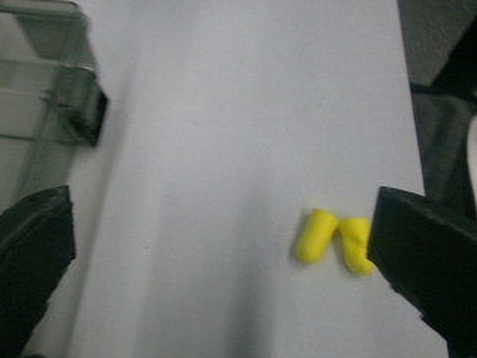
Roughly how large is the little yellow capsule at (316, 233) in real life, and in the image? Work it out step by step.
True span ~ 2.4 cm
Endpoints: (303, 261), (327, 212)
Apparent span = sqrt((327 - 303)**2 + (261 - 212)**2) = 55 px
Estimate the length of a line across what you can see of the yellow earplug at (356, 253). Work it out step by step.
True span ~ 2.5 cm
Endpoints: (353, 218), (359, 274)
Apparent span = sqrt((359 - 353)**2 + (274 - 218)**2) = 56 px
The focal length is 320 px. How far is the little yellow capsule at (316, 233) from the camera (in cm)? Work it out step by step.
Depth = focal length * true span / apparent span = 320 * 2.4 / 55 = 14.0 cm
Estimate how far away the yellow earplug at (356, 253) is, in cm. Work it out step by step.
Depth = focal length * true span / apparent span = 320 * 2.5 / 56 = 14.3 cm
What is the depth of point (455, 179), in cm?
23.5
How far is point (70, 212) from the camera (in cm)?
8.5
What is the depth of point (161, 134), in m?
0.169
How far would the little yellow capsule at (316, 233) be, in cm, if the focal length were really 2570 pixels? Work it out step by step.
Depth = focal length * true span / apparent span = 2570 * 2.4 / 55 = 112.1 cm
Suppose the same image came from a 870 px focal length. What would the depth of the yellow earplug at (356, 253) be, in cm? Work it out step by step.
Depth = focal length * true span / apparent span = 870 * 2.5 / 56 = 38.8 cm
